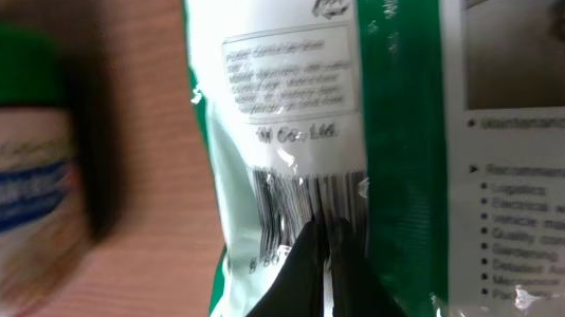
Tell me how to nudge the arm so it's aiming right at the jar. Measure in inches. Left 3.3 in; up 0.1 in.
tcp to the jar along the approach axis, how far
Measure in inches. Around 0.3 in.
